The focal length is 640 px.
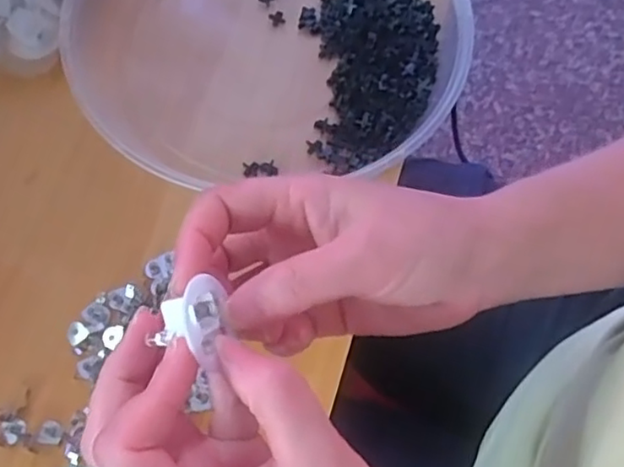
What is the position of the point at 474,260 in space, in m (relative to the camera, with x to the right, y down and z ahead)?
(0.061, 0.010, 0.245)

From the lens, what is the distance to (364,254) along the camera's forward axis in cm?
22.5

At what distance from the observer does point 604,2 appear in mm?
1206

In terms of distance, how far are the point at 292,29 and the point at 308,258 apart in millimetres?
242

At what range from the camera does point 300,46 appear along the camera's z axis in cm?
41.8

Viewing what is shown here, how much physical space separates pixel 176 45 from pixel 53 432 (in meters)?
0.247

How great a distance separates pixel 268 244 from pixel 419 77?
0.585ft

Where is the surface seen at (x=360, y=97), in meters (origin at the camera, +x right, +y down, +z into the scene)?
(0.029, -0.083, 0.394)

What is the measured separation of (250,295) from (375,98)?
204mm

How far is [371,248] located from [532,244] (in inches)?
3.13

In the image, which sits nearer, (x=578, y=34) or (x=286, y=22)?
(x=286, y=22)

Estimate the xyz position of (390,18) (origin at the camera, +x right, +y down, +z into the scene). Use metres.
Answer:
(0.048, -0.134, 0.407)

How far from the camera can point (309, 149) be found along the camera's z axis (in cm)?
38.6

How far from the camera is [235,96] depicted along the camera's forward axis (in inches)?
15.67

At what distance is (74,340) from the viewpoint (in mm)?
335

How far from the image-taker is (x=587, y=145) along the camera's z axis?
1.066m

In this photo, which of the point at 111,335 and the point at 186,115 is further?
the point at 186,115

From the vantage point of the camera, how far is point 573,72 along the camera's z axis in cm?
111.3

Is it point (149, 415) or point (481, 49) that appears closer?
point (149, 415)

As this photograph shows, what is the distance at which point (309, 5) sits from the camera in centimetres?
42.6

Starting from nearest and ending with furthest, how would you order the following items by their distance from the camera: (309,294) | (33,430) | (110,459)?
(110,459) < (309,294) < (33,430)

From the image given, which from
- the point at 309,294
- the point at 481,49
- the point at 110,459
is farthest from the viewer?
the point at 481,49

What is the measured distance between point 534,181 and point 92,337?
0.236m
